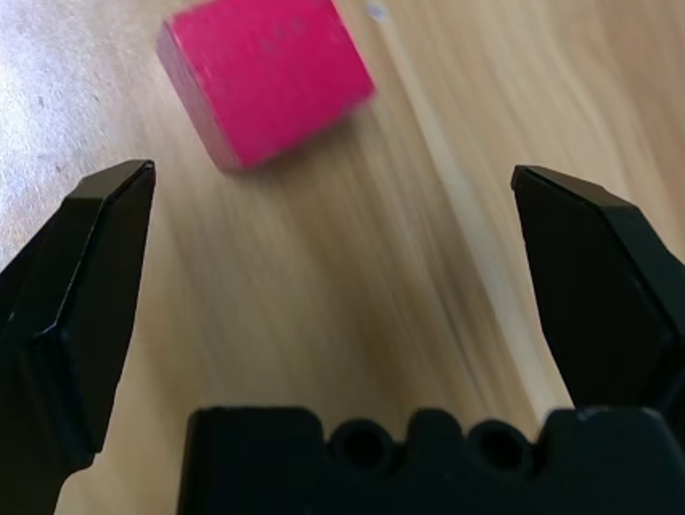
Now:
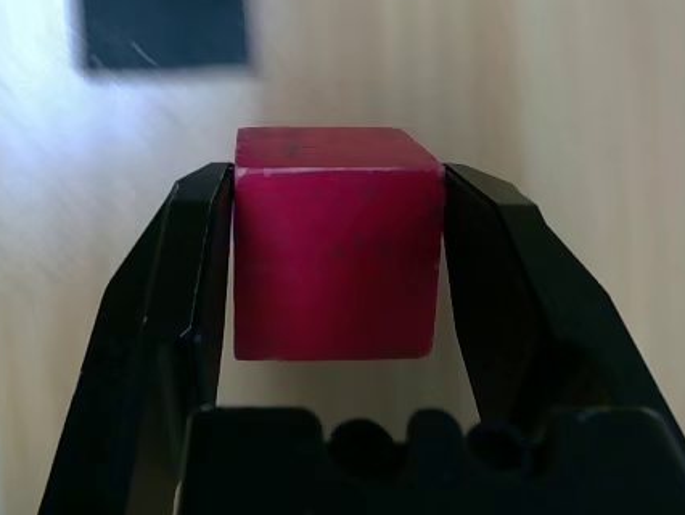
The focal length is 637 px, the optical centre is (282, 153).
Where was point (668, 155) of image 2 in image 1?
out of view
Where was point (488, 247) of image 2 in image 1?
on the gripper
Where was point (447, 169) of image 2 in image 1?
on the gripper
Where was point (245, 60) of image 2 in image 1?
out of view
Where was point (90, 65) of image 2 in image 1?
out of view
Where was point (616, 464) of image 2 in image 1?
on the gripper
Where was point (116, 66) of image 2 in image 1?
out of view
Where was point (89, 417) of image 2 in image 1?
on the gripper
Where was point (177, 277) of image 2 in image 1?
on the gripper
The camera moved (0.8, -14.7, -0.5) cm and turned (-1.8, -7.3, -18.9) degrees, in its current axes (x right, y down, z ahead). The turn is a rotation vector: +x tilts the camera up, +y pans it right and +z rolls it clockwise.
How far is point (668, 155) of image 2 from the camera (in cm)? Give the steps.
In image 1: out of view, so can't triangulate
Depth ≈ 20.0 cm
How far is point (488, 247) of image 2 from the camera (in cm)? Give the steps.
In image 1: it moves with the camera, so can't triangulate
Depth ≈ 10.4 cm
